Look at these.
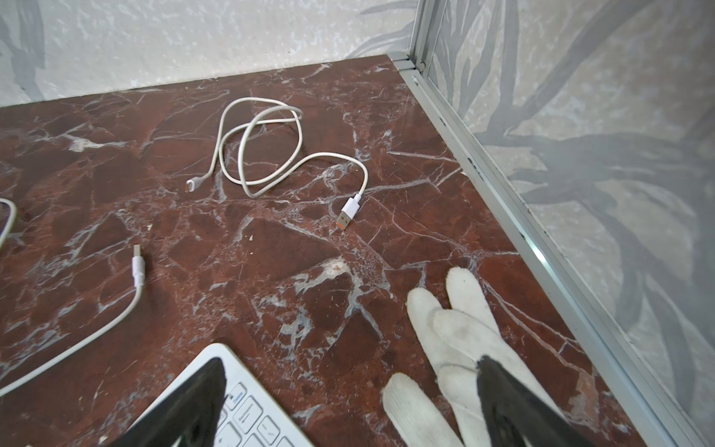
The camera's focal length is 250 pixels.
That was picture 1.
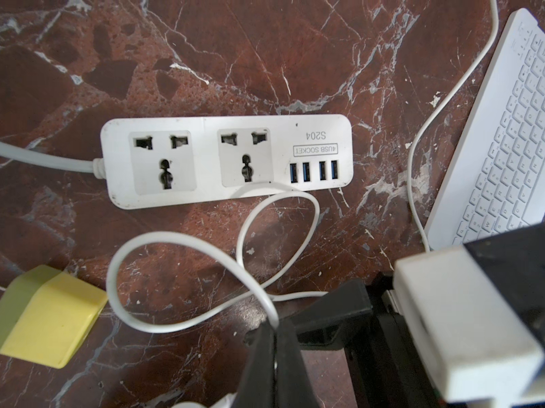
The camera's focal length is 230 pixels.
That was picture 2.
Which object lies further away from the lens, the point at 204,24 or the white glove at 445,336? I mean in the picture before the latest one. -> point at 204,24
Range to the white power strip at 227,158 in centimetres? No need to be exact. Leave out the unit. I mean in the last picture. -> 15
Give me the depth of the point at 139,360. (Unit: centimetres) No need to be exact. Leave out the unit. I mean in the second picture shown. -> 17
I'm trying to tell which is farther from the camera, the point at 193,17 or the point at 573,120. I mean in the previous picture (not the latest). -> point at 193,17
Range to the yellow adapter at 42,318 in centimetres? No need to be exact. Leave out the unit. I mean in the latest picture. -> 13
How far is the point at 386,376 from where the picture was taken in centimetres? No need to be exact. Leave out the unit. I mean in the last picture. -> 12
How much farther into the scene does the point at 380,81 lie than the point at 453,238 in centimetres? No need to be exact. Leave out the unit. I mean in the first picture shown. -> 13
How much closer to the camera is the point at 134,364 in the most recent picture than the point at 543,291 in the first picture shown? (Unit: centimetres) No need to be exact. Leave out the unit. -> 5
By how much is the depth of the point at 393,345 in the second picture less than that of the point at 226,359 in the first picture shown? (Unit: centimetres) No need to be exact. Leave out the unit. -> 7
